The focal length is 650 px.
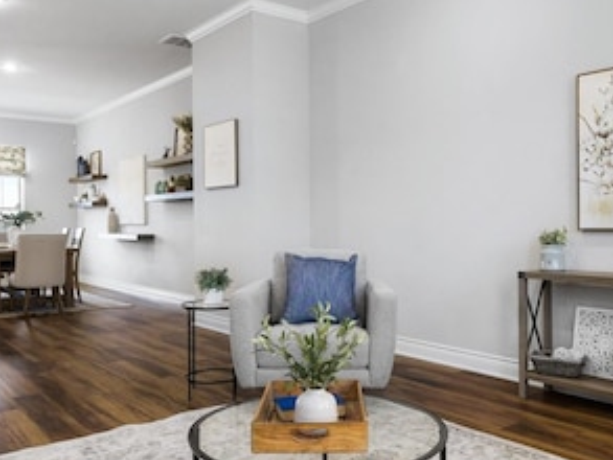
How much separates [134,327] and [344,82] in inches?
122

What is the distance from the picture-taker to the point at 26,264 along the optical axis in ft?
23.2

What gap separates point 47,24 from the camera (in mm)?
5957

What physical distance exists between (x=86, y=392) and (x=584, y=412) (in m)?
2.82

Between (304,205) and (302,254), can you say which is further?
(304,205)

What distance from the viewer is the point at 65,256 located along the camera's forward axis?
739 centimetres

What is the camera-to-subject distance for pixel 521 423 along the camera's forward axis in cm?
317

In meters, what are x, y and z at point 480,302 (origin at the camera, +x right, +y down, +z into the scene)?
(1.12, 0.46, 4.14)

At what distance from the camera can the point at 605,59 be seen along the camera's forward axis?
3446 millimetres

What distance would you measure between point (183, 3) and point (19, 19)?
1638 mm

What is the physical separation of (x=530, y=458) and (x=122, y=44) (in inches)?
221

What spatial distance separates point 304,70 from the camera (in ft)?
18.1

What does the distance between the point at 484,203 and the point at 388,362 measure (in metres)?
1.33

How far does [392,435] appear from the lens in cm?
185

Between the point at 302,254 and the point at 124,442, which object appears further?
the point at 302,254

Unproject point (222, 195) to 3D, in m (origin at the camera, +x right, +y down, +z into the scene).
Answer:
(-0.73, -0.31, 5.69)

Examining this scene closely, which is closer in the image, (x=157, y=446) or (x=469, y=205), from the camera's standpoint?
(x=157, y=446)

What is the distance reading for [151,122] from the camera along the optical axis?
8.51 meters

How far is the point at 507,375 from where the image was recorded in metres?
3.96

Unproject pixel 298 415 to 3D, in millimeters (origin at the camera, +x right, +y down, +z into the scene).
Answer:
(-21, 514, 1823)

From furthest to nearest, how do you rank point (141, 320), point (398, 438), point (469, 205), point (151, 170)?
1. point (151, 170)
2. point (141, 320)
3. point (469, 205)
4. point (398, 438)

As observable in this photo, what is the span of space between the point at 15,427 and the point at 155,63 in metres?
4.98

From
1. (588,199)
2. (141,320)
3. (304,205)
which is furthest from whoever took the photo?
(141,320)
